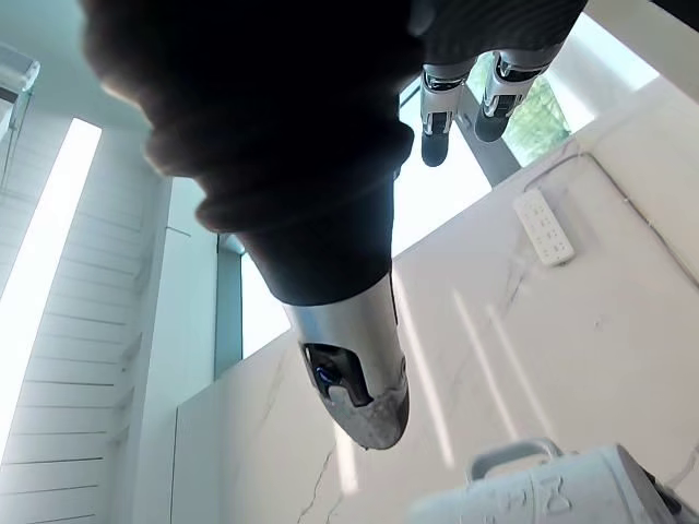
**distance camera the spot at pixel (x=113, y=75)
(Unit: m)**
0.044 m

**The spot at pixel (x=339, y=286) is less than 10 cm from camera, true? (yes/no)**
yes

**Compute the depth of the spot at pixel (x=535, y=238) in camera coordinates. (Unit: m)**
0.645 m

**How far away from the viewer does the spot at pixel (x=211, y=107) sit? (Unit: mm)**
41 mm

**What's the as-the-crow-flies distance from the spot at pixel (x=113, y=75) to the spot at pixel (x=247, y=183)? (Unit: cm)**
2.3 cm

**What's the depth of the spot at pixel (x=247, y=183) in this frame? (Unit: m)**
0.048 m

